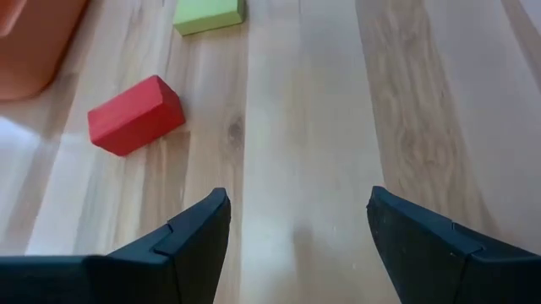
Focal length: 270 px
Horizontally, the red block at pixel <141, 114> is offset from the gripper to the left.
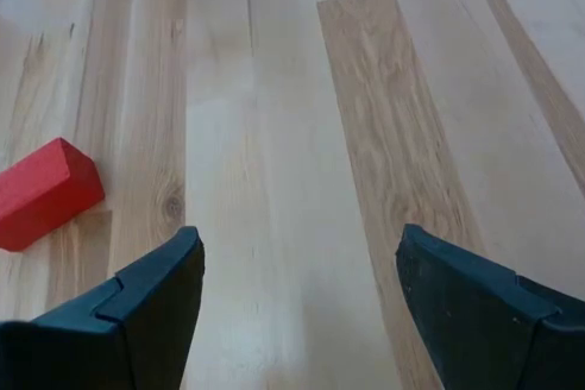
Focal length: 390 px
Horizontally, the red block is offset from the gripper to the left.
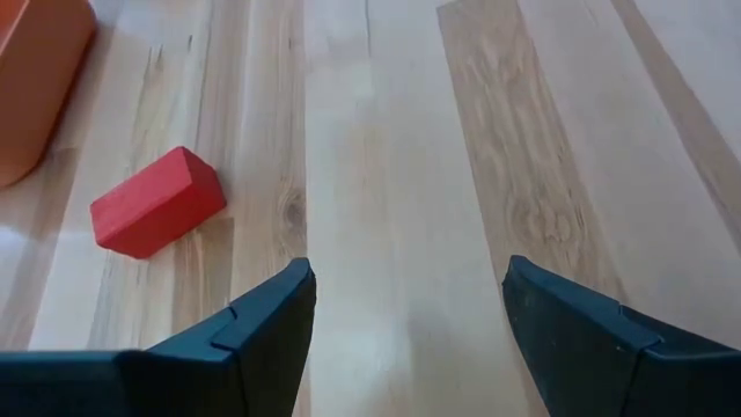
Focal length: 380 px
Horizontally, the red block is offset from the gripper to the left.
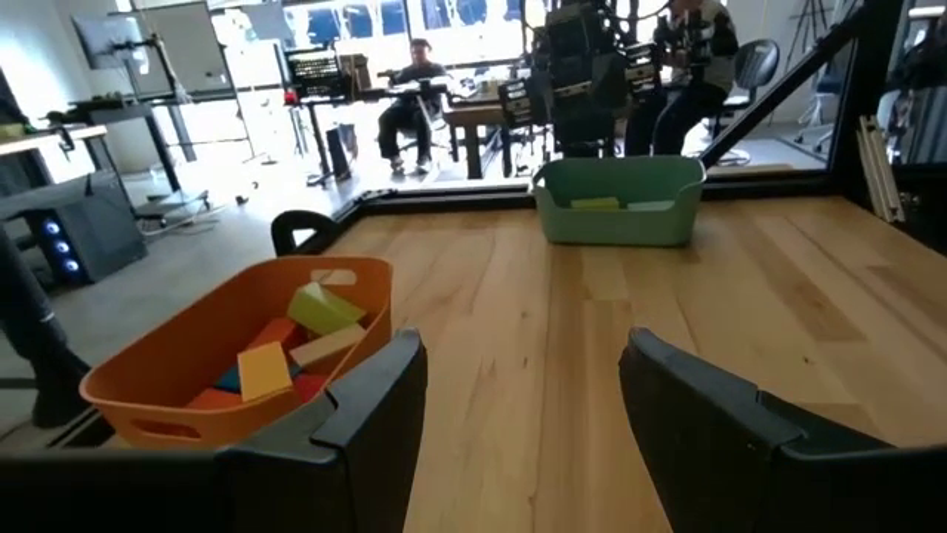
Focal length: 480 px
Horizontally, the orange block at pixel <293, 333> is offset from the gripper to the left.
